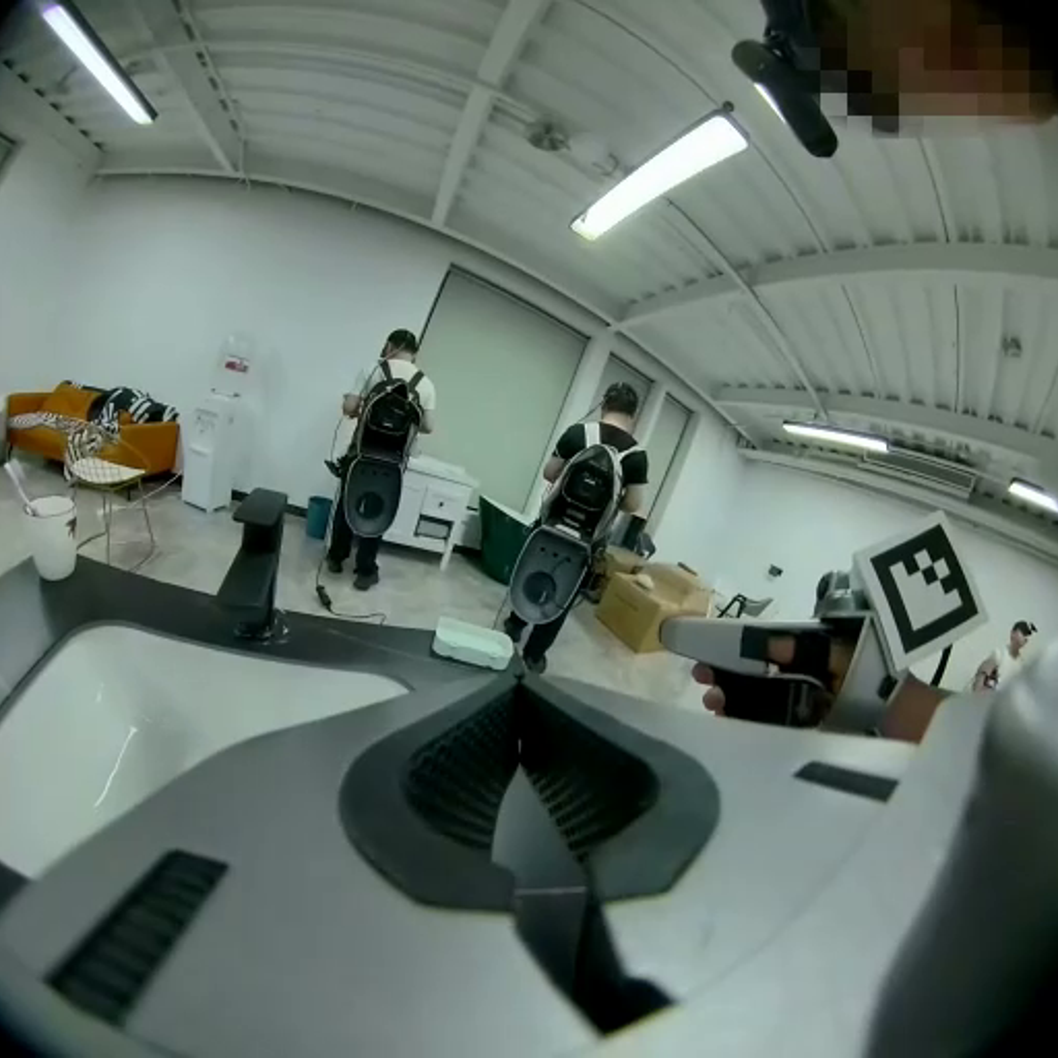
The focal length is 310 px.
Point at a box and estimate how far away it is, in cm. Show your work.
Position in the image: (472, 645)
Edge pixels: (435, 634), (511, 655)
Apparent span = sqrt((511 - 435)^2 + (655 - 634)^2) = 79 px
True span ≈ 12.0 cm
Depth = focal length * true span / apparent span = 310 * 12.0 / 79 = 47.1 cm
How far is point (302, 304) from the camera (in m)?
1.913
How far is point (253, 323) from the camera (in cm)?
179.4
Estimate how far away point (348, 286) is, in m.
2.008
